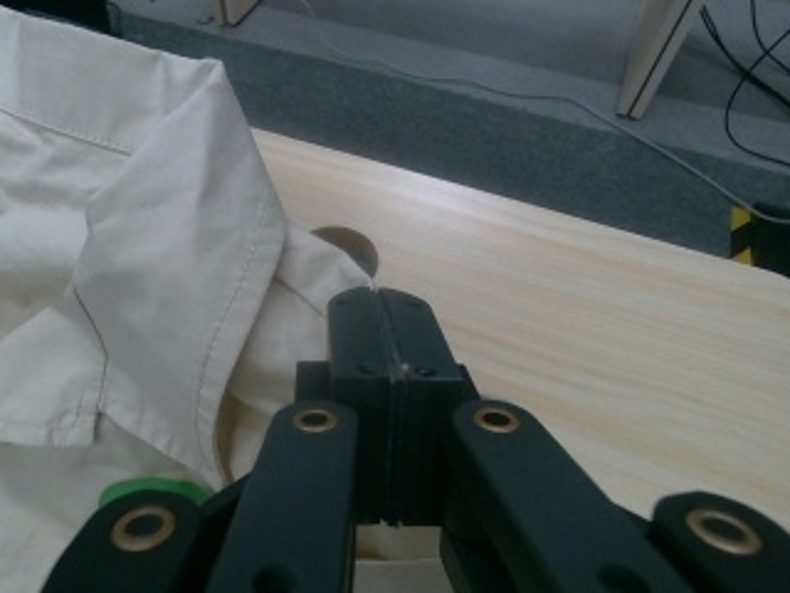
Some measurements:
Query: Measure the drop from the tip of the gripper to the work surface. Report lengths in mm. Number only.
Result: 142
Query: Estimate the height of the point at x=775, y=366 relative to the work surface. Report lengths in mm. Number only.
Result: 0
